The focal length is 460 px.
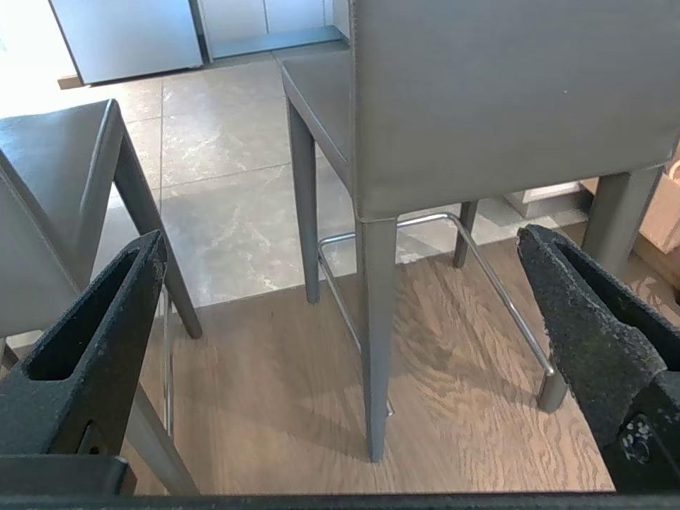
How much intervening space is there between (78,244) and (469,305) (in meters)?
0.875

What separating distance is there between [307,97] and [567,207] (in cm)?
97.7

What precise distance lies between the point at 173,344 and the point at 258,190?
2.012ft

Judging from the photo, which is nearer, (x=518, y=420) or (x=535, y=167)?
(x=535, y=167)

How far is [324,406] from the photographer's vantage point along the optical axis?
0.909 metres

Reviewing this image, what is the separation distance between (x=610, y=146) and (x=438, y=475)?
597 mm

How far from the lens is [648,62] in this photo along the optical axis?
45.2 cm

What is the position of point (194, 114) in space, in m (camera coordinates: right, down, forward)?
(-0.618, -0.593, 1.907)

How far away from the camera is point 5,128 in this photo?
1.933ft

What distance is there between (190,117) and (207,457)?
146.6 centimetres

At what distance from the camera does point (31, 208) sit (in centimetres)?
33.0

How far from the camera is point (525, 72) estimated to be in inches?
16.57

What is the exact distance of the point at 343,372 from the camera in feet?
3.171

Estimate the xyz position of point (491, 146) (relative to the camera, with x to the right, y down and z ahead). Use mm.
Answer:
(150, -107, 466)

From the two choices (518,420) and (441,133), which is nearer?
(441,133)

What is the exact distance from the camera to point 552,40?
1.338 feet

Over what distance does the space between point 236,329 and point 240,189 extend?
22.75 inches

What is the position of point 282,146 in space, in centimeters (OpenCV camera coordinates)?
(-21.5, -39.8, 168.0)

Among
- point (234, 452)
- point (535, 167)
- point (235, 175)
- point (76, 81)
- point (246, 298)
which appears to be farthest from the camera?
point (76, 81)

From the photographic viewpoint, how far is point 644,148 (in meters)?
0.523

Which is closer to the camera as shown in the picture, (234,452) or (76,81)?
(234,452)

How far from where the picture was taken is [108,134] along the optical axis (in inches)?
23.22

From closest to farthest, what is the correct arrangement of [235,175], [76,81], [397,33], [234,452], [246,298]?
[397,33] → [234,452] → [246,298] → [235,175] → [76,81]
